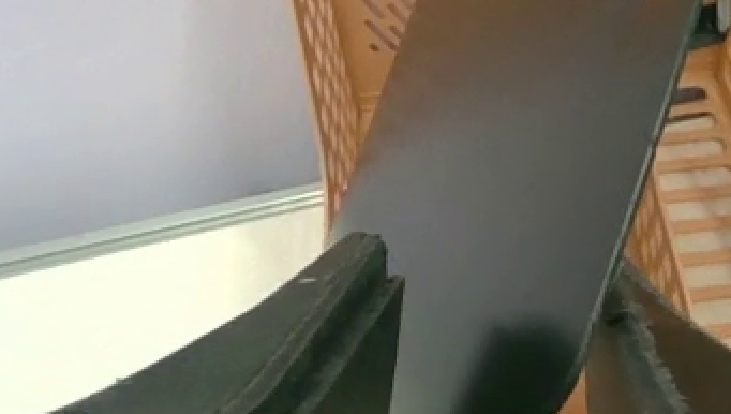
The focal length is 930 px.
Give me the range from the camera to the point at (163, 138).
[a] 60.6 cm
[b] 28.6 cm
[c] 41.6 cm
[a] 60.6 cm
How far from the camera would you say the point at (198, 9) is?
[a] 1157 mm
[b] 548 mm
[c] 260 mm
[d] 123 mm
[b] 548 mm
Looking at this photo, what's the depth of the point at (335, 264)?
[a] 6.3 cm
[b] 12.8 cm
[b] 12.8 cm
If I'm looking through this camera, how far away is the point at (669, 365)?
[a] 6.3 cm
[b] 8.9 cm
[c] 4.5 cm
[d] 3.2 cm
[b] 8.9 cm
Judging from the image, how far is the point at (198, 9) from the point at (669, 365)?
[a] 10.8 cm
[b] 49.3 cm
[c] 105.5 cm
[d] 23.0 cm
[b] 49.3 cm
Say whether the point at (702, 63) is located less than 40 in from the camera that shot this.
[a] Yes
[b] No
[a] Yes
